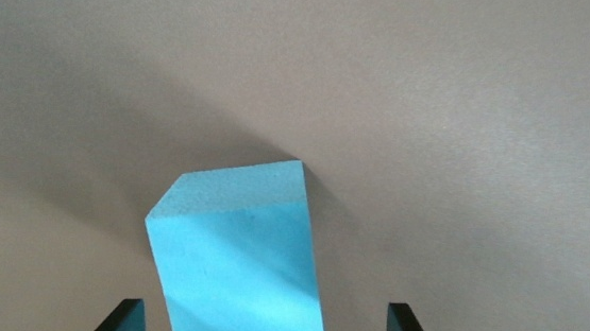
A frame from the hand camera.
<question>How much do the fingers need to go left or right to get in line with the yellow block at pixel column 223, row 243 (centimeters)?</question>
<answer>Yellow block not found.</answer>
